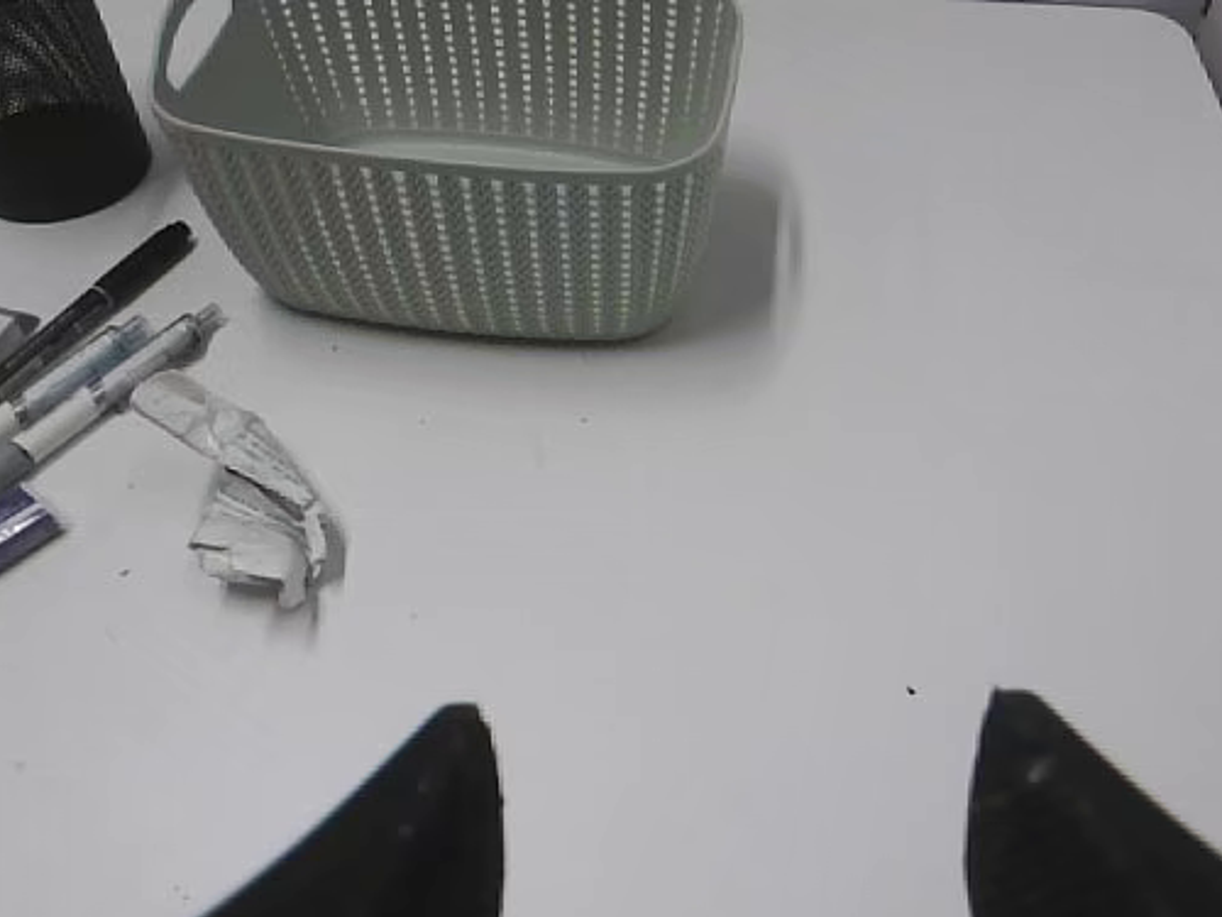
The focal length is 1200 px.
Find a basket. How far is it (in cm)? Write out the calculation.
Location: (460, 172)
Endpoints: (184, 172), (719, 172)
Apparent size = 719 − 184 = 535 px
Physical size ≈ 18.8 cm
Distance from the camera = focal length × physical size / apparent size = 1200 × 18.8 / 535 = 42.2 cm
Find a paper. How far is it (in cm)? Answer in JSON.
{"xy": [250, 490], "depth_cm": 41.7}
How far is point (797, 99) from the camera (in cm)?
60.4
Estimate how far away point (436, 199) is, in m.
0.415
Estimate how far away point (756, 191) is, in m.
0.555
